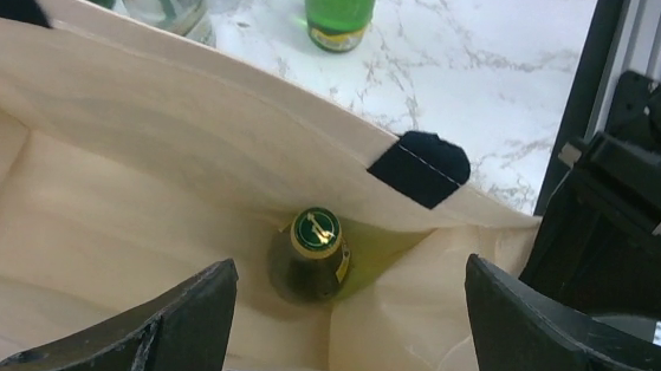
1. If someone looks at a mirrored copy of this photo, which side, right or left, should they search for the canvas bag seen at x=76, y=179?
Right.
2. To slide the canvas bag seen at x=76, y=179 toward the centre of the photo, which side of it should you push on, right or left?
Left.
